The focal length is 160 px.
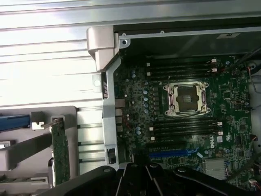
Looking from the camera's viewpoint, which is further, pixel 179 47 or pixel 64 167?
pixel 64 167

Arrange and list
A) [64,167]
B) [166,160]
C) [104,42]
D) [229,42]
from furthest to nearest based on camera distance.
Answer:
[166,160], [64,167], [229,42], [104,42]

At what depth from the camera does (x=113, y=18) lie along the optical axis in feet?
1.226

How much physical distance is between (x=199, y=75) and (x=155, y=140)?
0.173 metres

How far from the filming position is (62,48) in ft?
1.229

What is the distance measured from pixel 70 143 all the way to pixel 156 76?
244mm

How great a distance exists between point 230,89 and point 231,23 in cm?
17.5

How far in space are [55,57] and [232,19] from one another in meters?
0.353

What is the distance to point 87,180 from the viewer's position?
0.087 m

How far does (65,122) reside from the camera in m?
0.328

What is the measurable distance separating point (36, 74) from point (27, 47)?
68 millimetres

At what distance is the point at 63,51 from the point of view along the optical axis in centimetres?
37.5

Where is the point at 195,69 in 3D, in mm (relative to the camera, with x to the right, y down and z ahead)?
(145, -68, 354)

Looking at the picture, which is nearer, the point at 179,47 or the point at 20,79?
the point at 179,47

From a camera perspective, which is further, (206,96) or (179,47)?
(206,96)

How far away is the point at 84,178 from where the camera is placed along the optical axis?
0.090 m

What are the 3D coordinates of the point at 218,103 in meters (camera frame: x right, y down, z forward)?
(0.198, 0.008, 0.356)

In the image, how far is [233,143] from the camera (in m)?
0.354

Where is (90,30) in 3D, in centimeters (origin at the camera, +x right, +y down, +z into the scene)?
(-5.1, -9.1, 20.8)

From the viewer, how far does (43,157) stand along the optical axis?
36.1cm

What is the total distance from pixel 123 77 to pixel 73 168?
235 millimetres

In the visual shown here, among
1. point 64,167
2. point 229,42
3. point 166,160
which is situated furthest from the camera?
point 166,160

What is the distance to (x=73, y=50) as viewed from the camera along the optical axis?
0.375 metres
